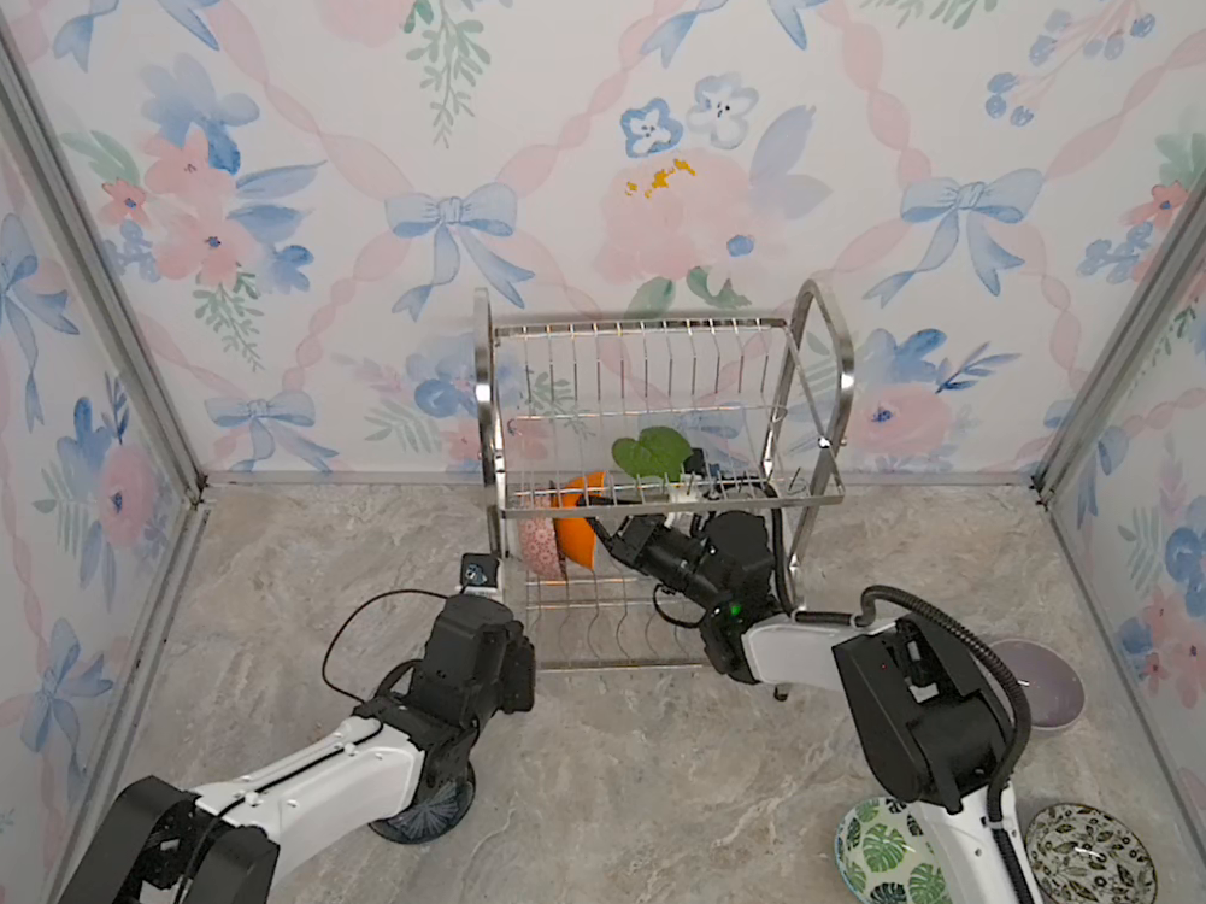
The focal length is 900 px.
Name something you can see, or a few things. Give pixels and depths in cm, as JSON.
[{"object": "stainless steel dish rack", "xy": [584, 428], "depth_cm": 120.8}, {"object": "white bowl orange outside", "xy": [576, 536], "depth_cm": 99.6}, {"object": "green leaf pattern bowl", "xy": [882, 852], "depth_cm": 89.6}, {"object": "small patterned dish", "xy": [1089, 864], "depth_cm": 88.4}, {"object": "green leaf shaped dish", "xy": [660, 450], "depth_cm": 87.5}, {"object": "dark blue patterned bowl", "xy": [439, 806], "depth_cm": 91.1}]
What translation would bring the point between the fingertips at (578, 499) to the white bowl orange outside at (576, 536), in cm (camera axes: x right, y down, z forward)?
-0.3, 4.1, -0.1
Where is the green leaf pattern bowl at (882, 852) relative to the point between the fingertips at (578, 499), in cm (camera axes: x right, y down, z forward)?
30.1, 36.0, -10.0
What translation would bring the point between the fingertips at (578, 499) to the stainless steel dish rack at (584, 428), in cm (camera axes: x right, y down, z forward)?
1.0, -11.2, 21.1
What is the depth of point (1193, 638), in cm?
99.6
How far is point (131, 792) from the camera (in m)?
0.481
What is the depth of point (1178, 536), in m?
1.022
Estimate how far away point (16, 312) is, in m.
0.895
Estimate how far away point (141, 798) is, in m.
0.483
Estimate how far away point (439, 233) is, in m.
1.002
